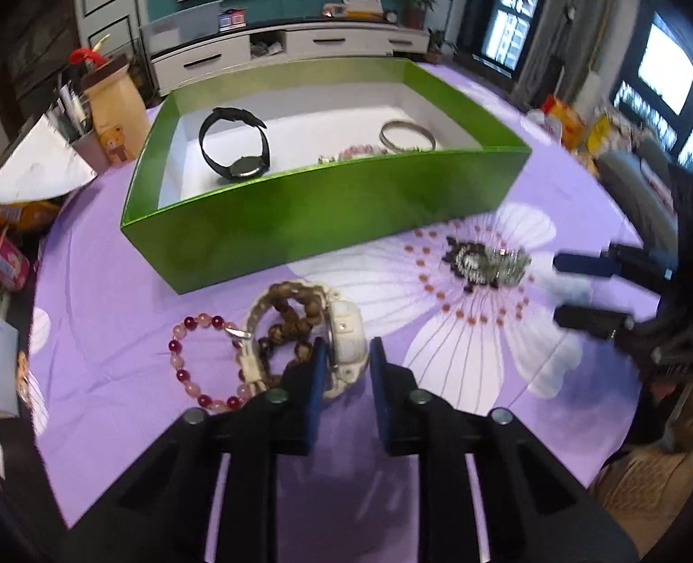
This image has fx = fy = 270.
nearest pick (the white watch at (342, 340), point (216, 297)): The white watch at (342, 340).
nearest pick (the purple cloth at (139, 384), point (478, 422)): Point (478, 422).
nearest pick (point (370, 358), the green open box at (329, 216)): Point (370, 358).
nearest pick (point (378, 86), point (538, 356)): Point (538, 356).
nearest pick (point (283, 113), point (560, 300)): Point (560, 300).
